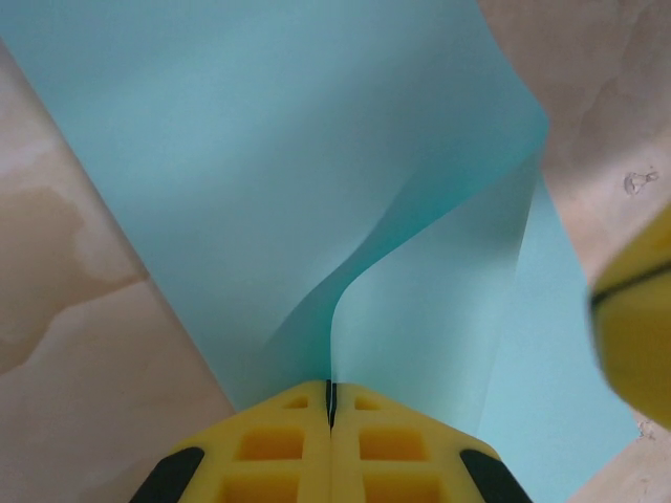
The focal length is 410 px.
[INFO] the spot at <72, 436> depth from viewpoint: 3.2 in.
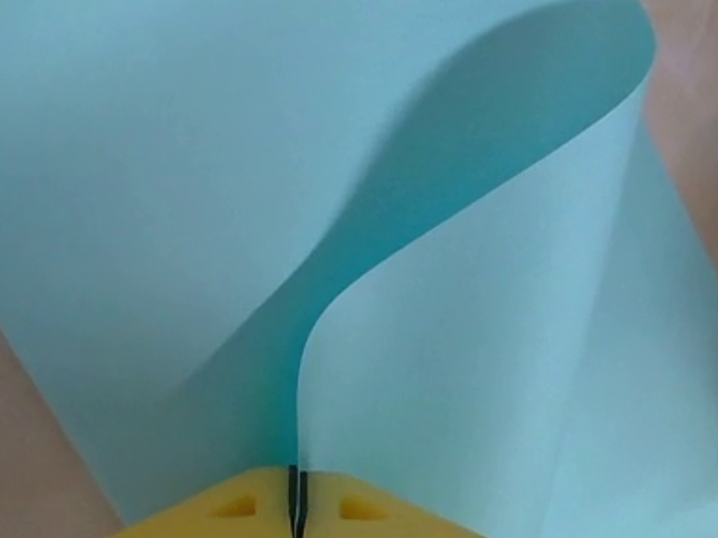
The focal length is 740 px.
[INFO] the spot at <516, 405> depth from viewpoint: 4.4 in.
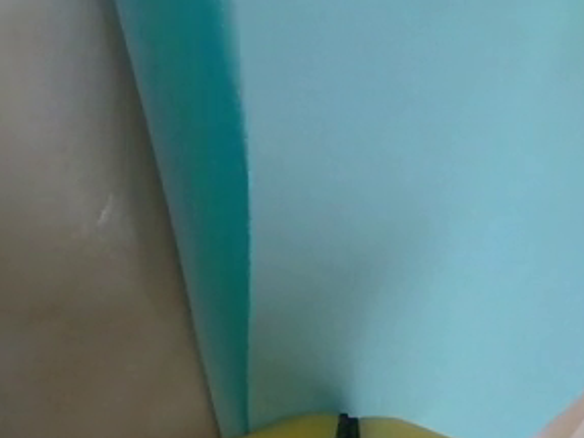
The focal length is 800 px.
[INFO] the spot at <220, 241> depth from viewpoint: 3.0 in.
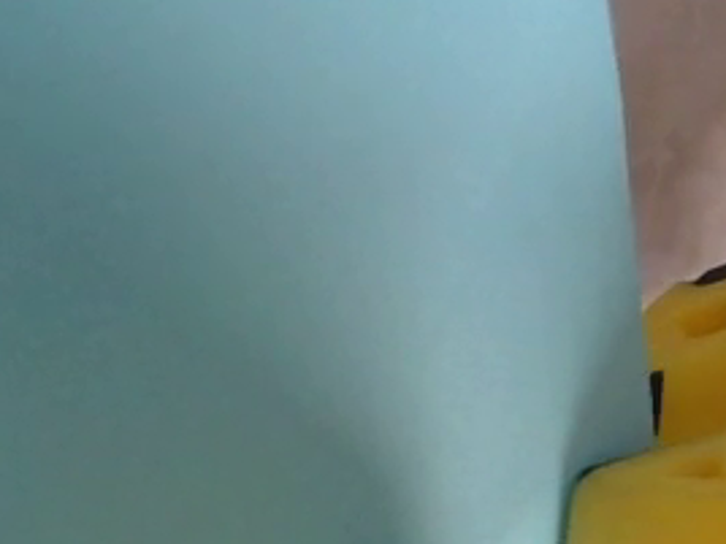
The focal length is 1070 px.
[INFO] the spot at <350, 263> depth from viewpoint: 3.5 in.
